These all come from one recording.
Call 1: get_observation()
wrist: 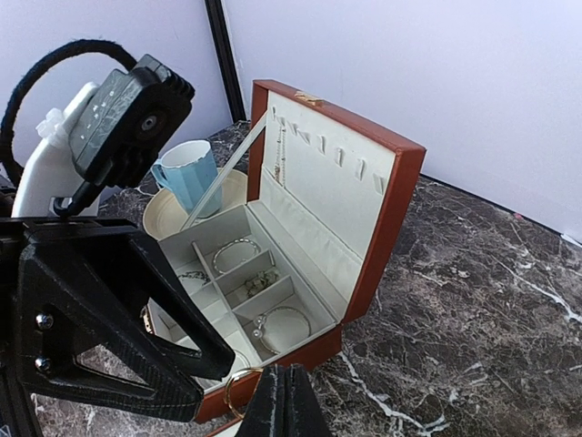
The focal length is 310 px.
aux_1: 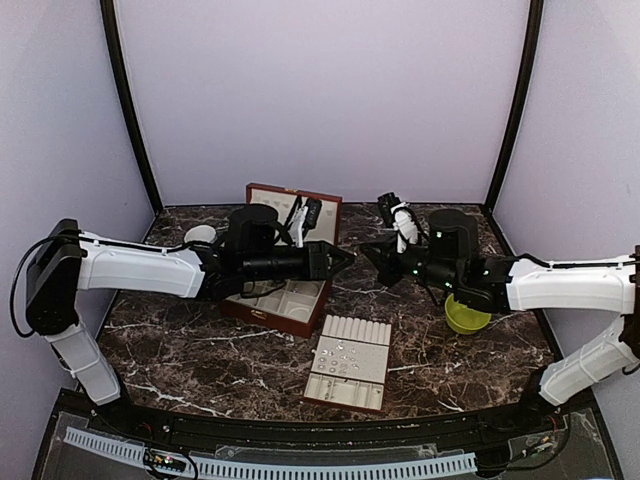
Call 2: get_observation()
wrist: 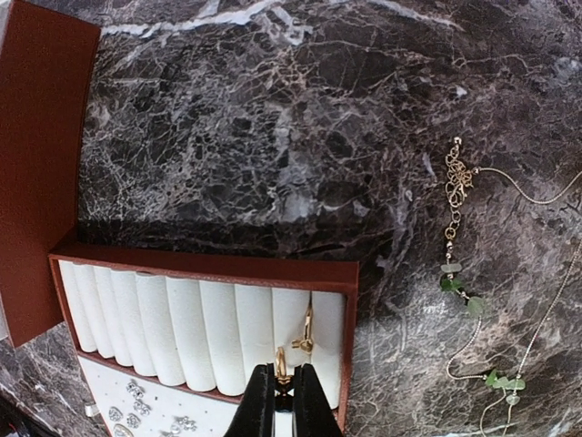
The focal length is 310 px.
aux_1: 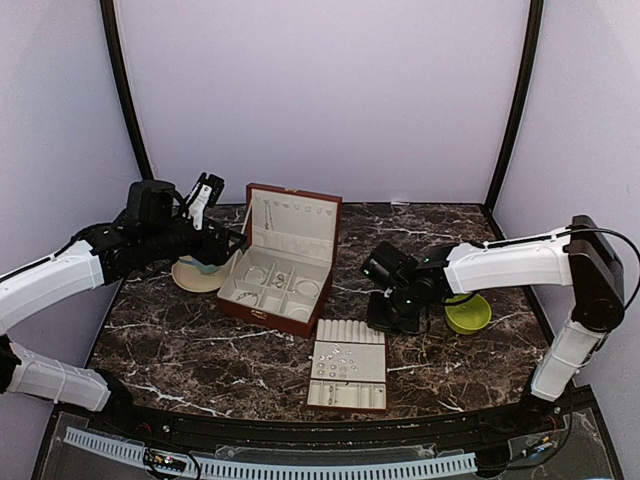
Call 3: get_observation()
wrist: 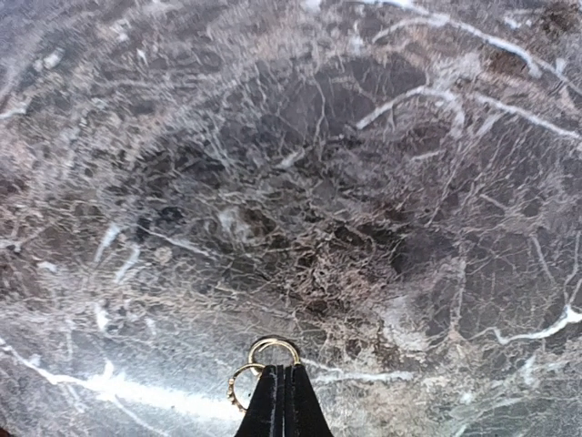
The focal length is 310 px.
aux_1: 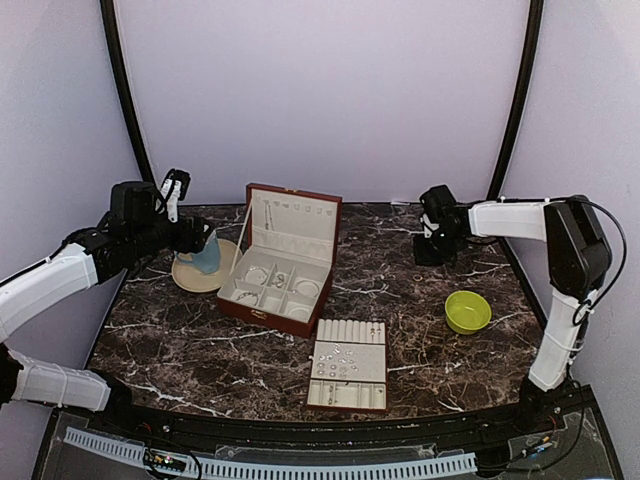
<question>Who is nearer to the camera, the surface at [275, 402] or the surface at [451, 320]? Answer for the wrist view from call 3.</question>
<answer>From the camera's viewpoint, the closer of the surface at [275, 402] and the surface at [451, 320] is the surface at [275, 402].</answer>
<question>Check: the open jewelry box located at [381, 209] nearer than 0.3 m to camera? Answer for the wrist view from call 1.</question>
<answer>yes</answer>
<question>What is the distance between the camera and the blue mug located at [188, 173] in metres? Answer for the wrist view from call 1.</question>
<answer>Measured from the camera, the blue mug located at [188, 173] is 0.436 m away.</answer>
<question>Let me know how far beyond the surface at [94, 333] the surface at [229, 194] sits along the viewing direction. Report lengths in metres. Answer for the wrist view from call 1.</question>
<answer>The depth of the surface at [229, 194] exceeds that of the surface at [94, 333] by 0.455 m.</answer>
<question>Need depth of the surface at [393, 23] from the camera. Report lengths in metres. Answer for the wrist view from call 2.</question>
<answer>The range from the camera to the surface at [393, 23] is 0.097 m.</answer>
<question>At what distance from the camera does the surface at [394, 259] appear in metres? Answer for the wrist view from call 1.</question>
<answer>The z-distance from the camera to the surface at [394, 259] is 0.396 m.</answer>
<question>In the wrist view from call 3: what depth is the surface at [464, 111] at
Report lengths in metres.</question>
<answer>The surface at [464, 111] sits 0.130 m from the camera.</answer>
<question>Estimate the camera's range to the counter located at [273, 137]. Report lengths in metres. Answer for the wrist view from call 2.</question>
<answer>The camera is separated from the counter located at [273, 137] by 0.118 m.</answer>
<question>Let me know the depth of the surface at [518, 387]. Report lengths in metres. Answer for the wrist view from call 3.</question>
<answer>In camera coordinates, the surface at [518, 387] has a depth of 0.124 m.</answer>
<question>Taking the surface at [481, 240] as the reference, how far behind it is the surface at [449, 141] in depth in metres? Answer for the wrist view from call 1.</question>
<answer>Compared with the surface at [481, 240], the surface at [449, 141] is farther from the lens by 0.083 m.</answer>
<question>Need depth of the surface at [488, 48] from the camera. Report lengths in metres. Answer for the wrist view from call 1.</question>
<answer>Relative to the camera, the surface at [488, 48] sits at a depth of 0.334 m.</answer>
